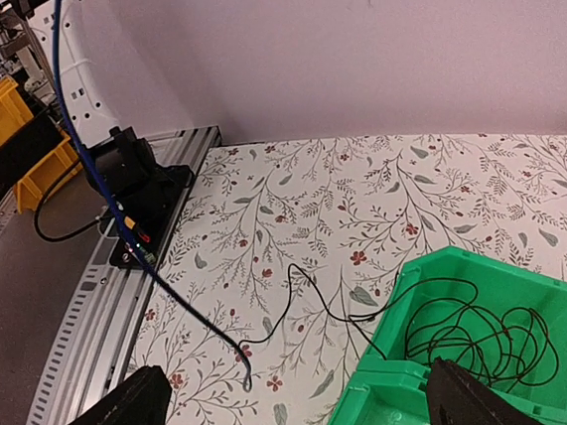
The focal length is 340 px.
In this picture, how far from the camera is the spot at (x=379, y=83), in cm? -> The camera is 51.7 cm from the spot at (x=379, y=83).
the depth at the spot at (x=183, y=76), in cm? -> About 55.8 cm.
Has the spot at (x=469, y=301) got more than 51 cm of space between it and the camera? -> nope
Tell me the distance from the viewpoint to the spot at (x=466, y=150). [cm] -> The spot at (x=466, y=150) sits about 45.9 cm away.
